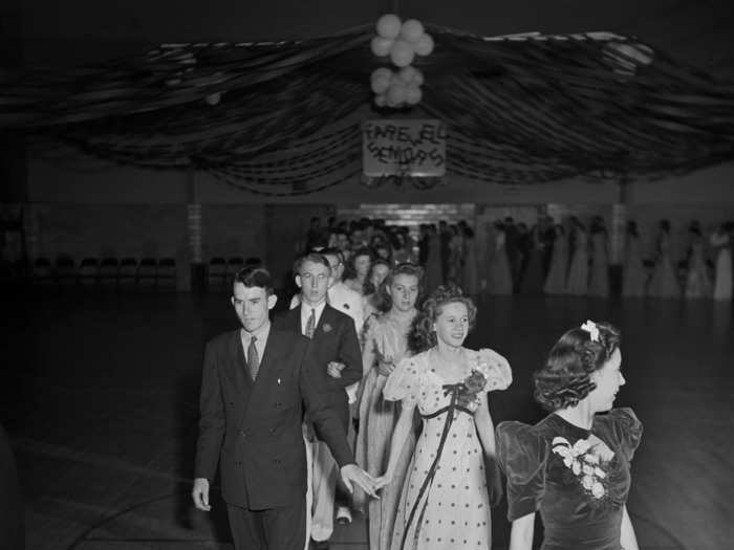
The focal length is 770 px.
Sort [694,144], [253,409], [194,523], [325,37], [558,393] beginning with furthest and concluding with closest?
1. [694,144]
2. [325,37]
3. [194,523]
4. [253,409]
5. [558,393]

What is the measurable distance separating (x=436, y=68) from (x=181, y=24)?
477cm

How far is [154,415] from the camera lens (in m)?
6.45

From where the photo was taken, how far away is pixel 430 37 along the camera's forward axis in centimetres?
718

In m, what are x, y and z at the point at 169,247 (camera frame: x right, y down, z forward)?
(-4.29, -0.59, 16.67)

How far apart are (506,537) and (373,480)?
1602mm

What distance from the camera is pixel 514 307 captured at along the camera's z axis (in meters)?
13.1

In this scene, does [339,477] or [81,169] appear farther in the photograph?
[81,169]

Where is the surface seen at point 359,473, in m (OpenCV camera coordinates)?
(-0.03, 0.71, 2.74)

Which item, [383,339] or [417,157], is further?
[417,157]

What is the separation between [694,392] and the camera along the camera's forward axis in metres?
7.16

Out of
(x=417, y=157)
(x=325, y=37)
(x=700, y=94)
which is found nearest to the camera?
(x=700, y=94)

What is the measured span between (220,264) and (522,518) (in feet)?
48.4

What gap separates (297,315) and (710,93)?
3.07 m

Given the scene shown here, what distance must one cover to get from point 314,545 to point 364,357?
3.61ft

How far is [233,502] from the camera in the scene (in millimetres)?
2895

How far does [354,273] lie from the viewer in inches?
225

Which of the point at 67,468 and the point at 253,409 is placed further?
the point at 67,468

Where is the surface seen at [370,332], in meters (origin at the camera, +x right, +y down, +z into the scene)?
(0.02, 0.33, 4.34)

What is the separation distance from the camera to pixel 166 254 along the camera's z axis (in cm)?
1667

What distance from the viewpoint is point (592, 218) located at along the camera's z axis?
16453mm

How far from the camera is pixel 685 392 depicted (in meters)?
7.15

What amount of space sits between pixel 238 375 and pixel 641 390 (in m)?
5.32
